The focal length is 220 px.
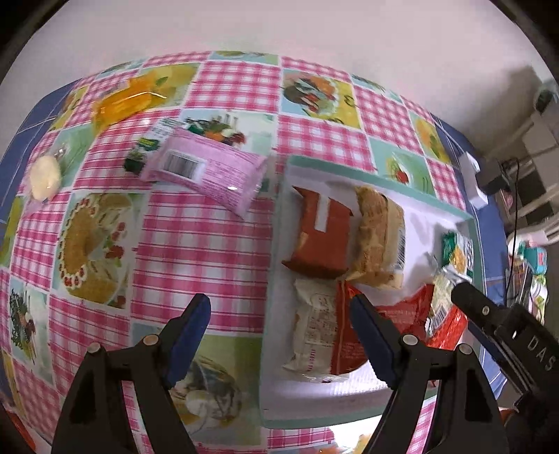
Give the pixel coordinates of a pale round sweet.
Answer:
(45,175)

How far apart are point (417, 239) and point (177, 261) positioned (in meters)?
0.26

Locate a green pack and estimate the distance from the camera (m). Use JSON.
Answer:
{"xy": [154, 143], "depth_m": 0.170}

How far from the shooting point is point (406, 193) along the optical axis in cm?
21.2

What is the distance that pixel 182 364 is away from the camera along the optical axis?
0.226ft

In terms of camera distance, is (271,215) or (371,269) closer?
(371,269)

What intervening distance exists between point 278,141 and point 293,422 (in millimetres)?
276

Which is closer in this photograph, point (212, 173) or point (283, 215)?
point (212, 173)

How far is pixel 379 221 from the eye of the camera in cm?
16.8

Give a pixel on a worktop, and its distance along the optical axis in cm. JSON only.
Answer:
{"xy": [196, 244], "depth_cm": 17.7}

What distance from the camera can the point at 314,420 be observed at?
0.421 ft

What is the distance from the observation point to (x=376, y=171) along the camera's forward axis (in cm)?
24.1

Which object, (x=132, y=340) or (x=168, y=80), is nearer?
(x=132, y=340)

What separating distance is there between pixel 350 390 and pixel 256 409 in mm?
89

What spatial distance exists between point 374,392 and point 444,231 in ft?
0.75

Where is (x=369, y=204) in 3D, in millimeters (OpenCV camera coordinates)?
(83, -32, 181)

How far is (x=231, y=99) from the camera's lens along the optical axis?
23.3 centimetres

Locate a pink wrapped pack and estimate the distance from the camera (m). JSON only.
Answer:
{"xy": [210, 171], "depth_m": 0.162}

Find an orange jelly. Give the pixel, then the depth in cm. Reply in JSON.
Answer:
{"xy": [126, 101], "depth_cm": 17.7}

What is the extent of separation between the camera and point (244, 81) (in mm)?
246

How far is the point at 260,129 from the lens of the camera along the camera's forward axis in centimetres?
22.7

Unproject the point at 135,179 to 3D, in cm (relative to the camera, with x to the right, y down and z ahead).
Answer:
(-15.0, -6.4, 18.3)
